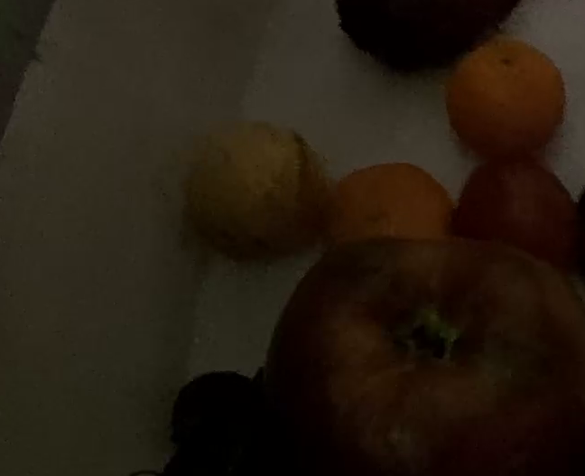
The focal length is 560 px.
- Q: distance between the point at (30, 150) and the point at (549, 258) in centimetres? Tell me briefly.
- Looks like 12.4cm.
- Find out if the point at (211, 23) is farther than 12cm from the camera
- yes
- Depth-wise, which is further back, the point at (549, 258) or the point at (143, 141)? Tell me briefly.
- The point at (143, 141) is further away.
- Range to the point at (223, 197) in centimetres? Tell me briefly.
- Roughly 13.8cm.
